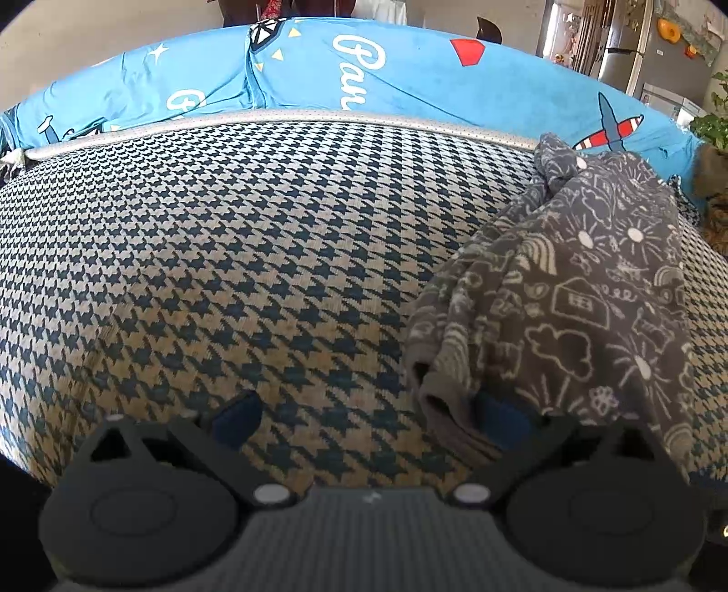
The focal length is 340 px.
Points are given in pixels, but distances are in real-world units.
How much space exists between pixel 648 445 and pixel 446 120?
20.63 inches

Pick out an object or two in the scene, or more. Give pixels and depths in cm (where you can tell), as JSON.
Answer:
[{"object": "plant", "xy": [710, 123]}, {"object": "houndstooth bed cover", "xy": [250, 255], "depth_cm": 23.6}, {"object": "blue printed sheet", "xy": [410, 78], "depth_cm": 42.3}, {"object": "fridge", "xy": [637, 50]}]

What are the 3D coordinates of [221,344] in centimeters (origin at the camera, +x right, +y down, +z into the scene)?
(-8.6, 1.8, 17.9)

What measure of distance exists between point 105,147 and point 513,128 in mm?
684

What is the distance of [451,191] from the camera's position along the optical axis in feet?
1.062

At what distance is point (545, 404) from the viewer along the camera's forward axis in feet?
0.467

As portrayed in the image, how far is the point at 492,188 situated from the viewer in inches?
13.30

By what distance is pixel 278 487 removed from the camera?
6.1 centimetres

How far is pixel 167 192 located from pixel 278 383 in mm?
266

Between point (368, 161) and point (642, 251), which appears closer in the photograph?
point (642, 251)

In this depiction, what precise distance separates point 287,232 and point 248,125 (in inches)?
11.07

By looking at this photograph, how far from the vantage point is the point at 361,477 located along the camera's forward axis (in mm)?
140

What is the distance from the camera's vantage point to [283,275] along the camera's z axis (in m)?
0.224

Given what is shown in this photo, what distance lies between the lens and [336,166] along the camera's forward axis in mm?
336

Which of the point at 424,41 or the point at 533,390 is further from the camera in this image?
the point at 424,41

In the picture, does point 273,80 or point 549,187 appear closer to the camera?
point 549,187

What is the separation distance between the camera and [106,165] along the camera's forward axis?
1.132 ft

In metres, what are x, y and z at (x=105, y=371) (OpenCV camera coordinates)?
(-0.160, 0.035, 0.155)
